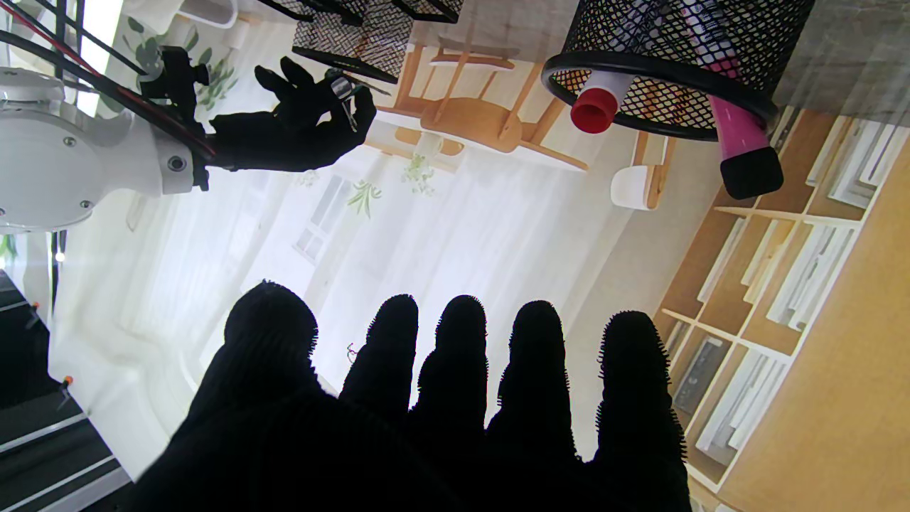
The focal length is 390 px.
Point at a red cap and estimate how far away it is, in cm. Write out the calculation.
Location: (595, 107)
Edges: (576, 101), (613, 119)
Apparent size = √((613 − 576)² + (119 − 101)²) = 41 px
Physical size ≈ 1.4 cm
Depth = focal length × physical size / apparent size = 390 × 1.4 / 41 = 13.3 cm
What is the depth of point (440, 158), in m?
0.545
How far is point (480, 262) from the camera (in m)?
0.488
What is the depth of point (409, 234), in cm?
55.0
